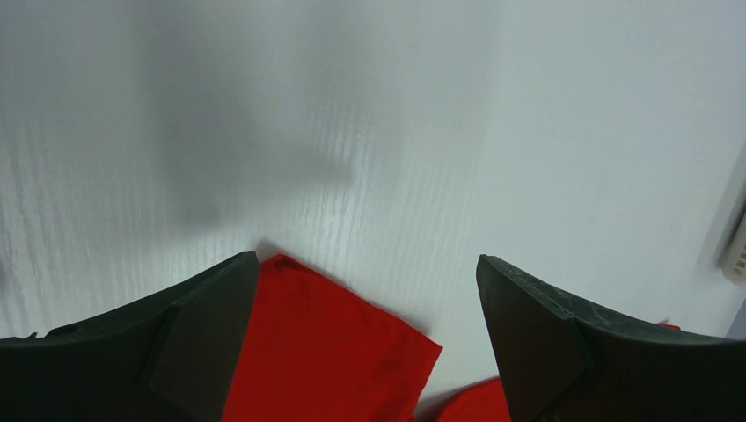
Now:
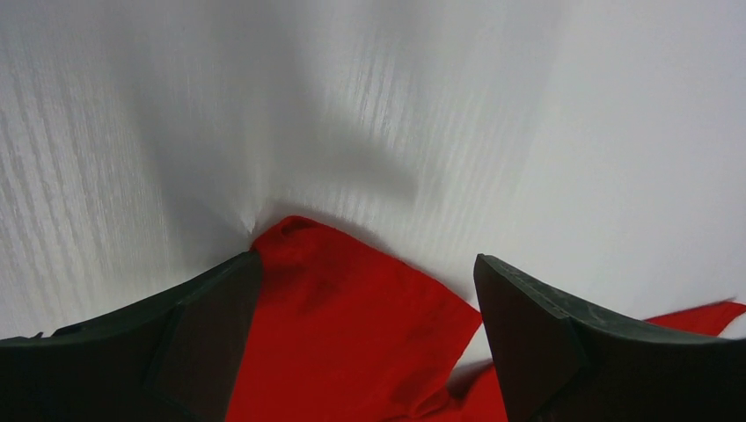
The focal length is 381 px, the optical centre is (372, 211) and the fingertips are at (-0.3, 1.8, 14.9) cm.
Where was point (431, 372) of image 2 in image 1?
[399, 400]
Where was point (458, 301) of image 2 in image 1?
[418, 336]
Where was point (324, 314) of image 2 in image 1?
[303, 347]
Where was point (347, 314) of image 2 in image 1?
[322, 347]
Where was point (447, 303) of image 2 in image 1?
[408, 338]
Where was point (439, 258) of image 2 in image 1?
[398, 298]
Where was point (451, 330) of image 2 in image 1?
[414, 362]
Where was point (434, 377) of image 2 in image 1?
[403, 405]
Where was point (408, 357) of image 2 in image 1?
[377, 389]
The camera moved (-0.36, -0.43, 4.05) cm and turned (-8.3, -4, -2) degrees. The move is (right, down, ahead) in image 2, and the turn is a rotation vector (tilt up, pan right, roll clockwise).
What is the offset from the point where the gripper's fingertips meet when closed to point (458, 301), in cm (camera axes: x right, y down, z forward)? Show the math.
Match in image 1: (418, 336)
Lens distortion: small
With the camera's turn undone = (418, 336) rotated by (8.3, 4, 2) degrees = (440, 280)
Disparity in y = 280 − 301 = -21 px
Pixels from centre = 280 − 211 = 69 px
Depth = (focal length × move down − pixels from centre × move ahead) ÷ disparity = (381 × (-0.43) − 69 × 4.05) ÷ (-21) = (-163.83 − 279.45) ÷ (-21) = -443.28 ÷ (-21) = 21.1 cm
Right of the camera = (x − centre x) × depth ÷ focal length = (458 − 372) × 21.1 ÷ 381 = 4.8 cm
Down from the camera = (y − centre y) × depth ÷ focal length = (301 − 211) × 21.1 ÷ 381 = 5.0 cm
From the fingertips = (right, down, depth) − fingertips = (4.8, 5.0, 21.1) − (-0.3, 1.8, 14.9) = (5.1, 3.2, 6.2) cm
Is that point where the fingertips would close? no
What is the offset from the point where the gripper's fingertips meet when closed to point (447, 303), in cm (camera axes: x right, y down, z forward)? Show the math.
Match in image 1: (408, 338)
Lens distortion: small
With the camera's turn undone = (408, 338) rotated by (8.3, 4, 2) degrees = (430, 281)
Disparity in y = 281 − 303 = -22 px
Pixels from centre = 281 − 211 = 70 px
Depth = (focal length × move down − pixels from centre × move ahead) ÷ disparity = (381 × (-0.43) − 70 × 4.05) ÷ (-22) = (-163.83 − 283.5) ÷ (-22) = -447.33 ÷ (-22) = 20.3 cm
Right of the camera = (x − centre x) × depth ÷ focal length = (447 − 372) × 20.3 ÷ 381 = 4.0 cm
Down from the camera = (y − centre y) × depth ÷ focal length = (303 − 211) × 20.3 ÷ 381 = 4.9 cm
From the fingertips = (right, down, depth) − fingertips = (4.0, 4.9, 20.3) − (-0.3, 1.8, 14.9) = (4.3, 3.1, 5.4) cm
Is that point where the fingertips would close? no
